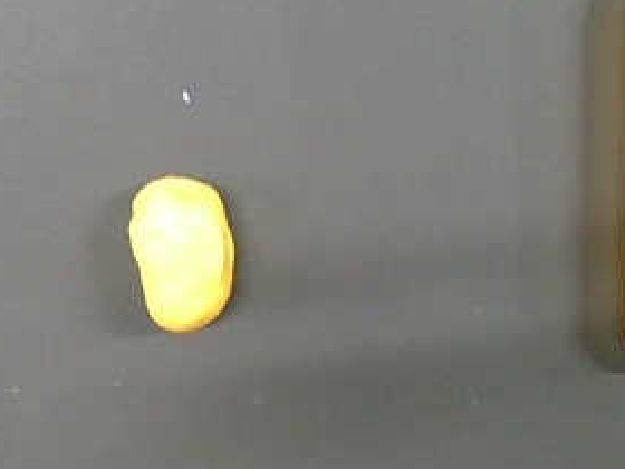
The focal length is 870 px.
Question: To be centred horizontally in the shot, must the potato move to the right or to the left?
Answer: right

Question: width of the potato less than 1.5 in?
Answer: no

